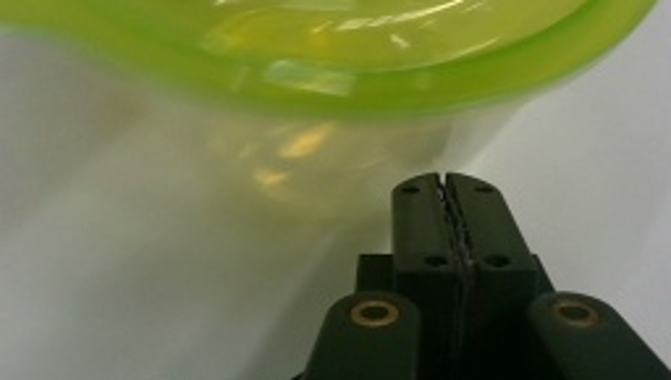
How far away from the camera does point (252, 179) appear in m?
0.123

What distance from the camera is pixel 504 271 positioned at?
0.241 ft

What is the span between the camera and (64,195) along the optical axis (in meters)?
0.132

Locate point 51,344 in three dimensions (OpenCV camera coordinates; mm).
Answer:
(-55, 30, 116)

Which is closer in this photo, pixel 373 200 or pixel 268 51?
pixel 373 200

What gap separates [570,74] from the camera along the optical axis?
0.490ft

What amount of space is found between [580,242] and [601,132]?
0.114ft

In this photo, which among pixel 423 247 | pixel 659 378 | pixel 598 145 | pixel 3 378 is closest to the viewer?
pixel 659 378

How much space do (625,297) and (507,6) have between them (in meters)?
0.090

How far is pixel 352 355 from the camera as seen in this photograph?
0.207 feet

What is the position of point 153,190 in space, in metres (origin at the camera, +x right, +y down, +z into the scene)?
(-0.041, 0.000, 0.134)

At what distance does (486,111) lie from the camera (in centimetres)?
14.2

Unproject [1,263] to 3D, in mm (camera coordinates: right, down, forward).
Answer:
(-69, 15, 124)

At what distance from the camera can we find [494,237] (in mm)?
81

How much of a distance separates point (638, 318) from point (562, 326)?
0.067m

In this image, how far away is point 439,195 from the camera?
0.096 m

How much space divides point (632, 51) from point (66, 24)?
0.153 m

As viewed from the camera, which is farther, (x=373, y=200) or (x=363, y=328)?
(x=373, y=200)

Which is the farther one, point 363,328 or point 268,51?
point 268,51

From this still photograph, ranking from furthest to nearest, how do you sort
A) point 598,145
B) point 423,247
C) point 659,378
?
point 598,145
point 423,247
point 659,378

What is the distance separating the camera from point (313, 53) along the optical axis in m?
0.149
